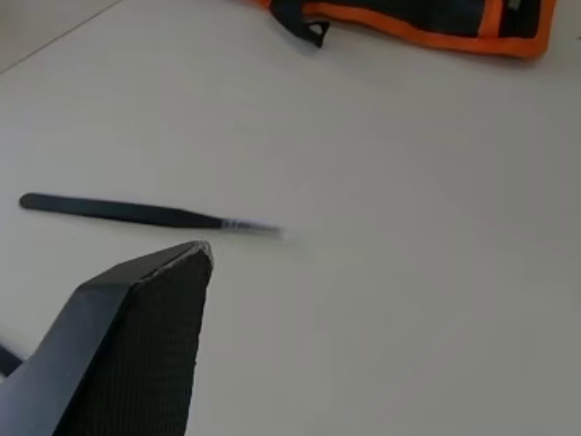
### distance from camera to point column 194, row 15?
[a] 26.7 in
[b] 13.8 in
b

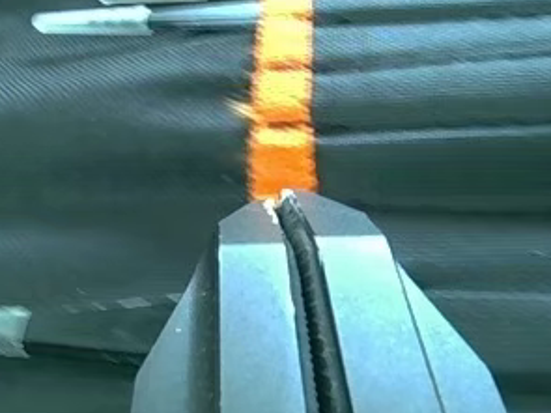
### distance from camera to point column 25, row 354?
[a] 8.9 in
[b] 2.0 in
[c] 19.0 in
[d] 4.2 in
d

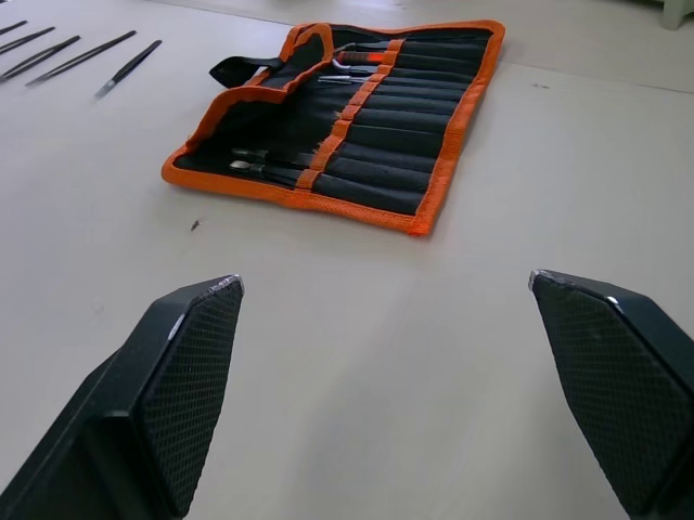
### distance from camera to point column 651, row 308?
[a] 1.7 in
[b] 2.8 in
b

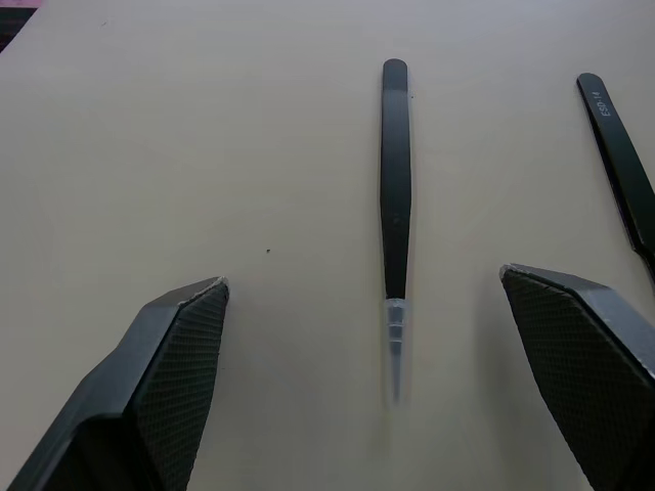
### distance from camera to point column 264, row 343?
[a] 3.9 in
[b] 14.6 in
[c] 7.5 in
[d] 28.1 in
a

